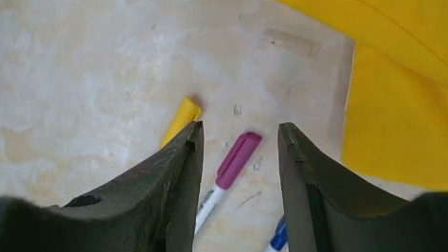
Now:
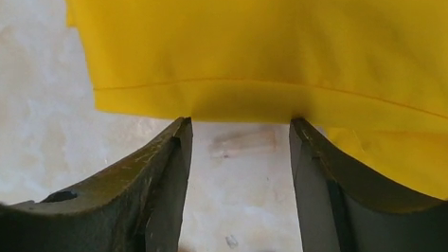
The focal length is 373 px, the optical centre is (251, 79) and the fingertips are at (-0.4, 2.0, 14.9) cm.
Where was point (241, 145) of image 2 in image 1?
[287, 40]
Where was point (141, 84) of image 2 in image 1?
out of view
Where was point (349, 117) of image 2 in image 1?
[379, 41]
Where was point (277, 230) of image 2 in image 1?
[274, 118]
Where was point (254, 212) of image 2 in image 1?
[265, 96]
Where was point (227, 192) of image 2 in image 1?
[256, 72]
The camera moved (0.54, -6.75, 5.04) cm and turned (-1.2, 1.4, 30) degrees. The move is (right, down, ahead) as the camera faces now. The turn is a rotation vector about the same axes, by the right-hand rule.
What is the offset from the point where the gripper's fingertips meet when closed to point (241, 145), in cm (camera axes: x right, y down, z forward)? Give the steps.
Same point in image 1: (287, 40)
Lens distortion: small
Corrected for the turn = (287, 40) rotated by (1.2, -1.4, -30) degrees = (252, 22)
Parallax in y = 22 - 145 = -123 px
Pixels from centre = 22 - 79 = -57 px
Depth = (focal length × move down - pixels from centre × move ahead) / parallax = (373 × (-6.75) - (-57) × 5.04) / (-123) = (-2517.75 - (-287.28)) / (-123) = -2230.47 / (-123) = 18.1 cm
Right of the camera = (x - centre x) × depth / focal length = (241 - 251) × 18.1 / 373 = -0.5 cm
Down from the camera = (y - centre y) × depth / focal length = (145 - 79) × 18.1 / 373 = 3.2 cm
Offset = (right, down, depth) - fingertips = (-0.5, 3.2, 18.1) - (-0.4, 2.0, 14.9) = (-0.1, 1.2, 3.2) cm
Between the fingers? no
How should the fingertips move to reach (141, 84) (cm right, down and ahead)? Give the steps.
Same point in image 1: out of view, so can't triangulate
Depth by eye ≈ 15.7 cm
Right of the camera = (x - centre x) × depth / focal length = (141 - 251) × 15.7 / 373 = -4.6 cm
Down from the camera = (y - centre y) × depth / focal length = (84 - 79) × 15.7 / 373 = 0.2 cm
Offset = (right, down, depth) - fingertips = (-4.6, 0.2, 15.7) - (-0.4, 2.0, 14.9) = (-4.2, -1.8, 0.8) cm
Between the fingers? no
